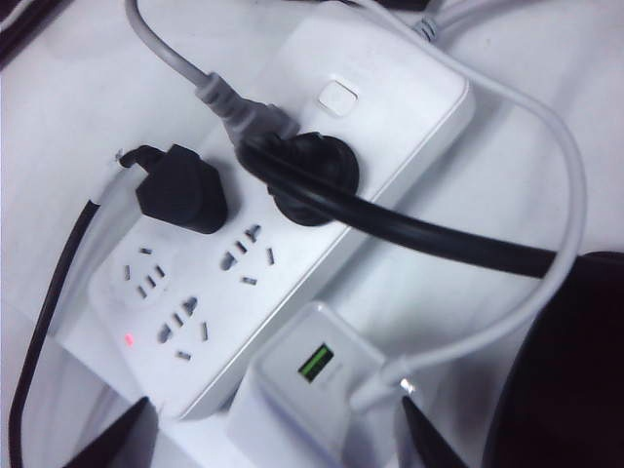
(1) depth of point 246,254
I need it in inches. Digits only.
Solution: 7.5
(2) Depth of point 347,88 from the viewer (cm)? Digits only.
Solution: 19.3
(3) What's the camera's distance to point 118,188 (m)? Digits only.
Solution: 0.269
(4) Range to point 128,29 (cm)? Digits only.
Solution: 31.8
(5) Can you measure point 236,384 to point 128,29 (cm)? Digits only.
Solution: 26.4
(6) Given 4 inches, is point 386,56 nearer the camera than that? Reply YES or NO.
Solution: NO
